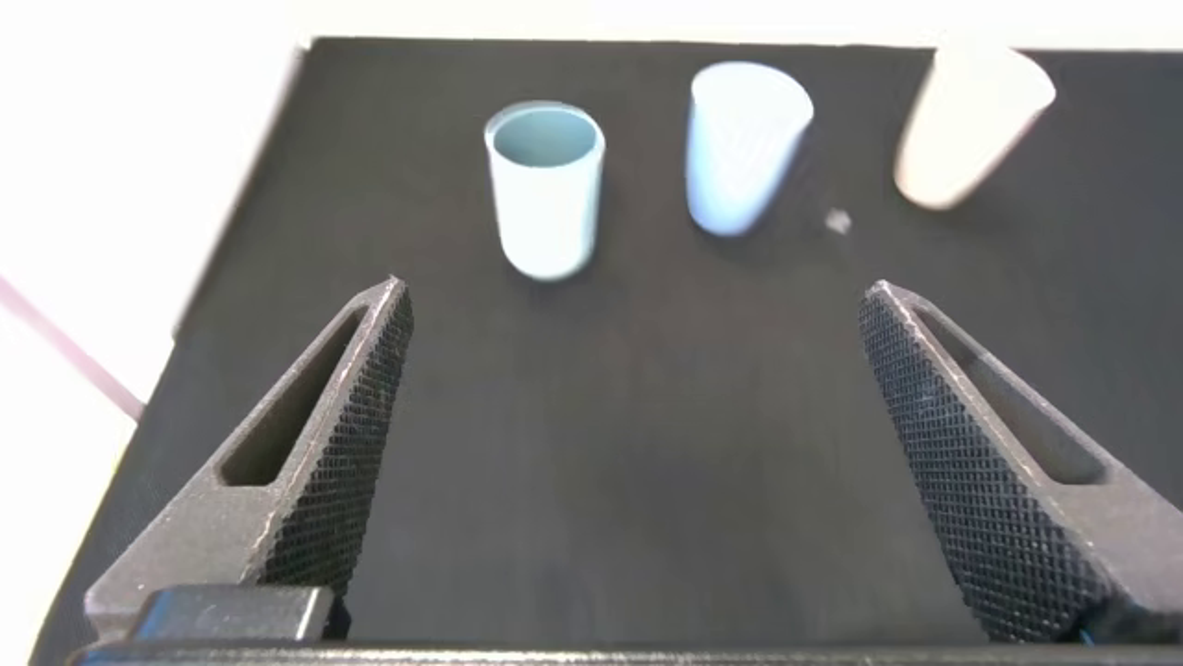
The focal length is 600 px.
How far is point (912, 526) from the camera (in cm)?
32.6
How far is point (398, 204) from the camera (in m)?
0.48
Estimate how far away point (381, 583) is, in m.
0.30
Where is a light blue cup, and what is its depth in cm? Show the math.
Pixel: (749, 102)
Edge pixels: (741, 234), (755, 64)
Size in pixels = √((755 - 741)² + (234 - 64)²) = 171 px
True size ≈ 11.8 cm
Depth = focal length · true size / size in pixels = 600 · 11.8 / 171 = 41.4 cm
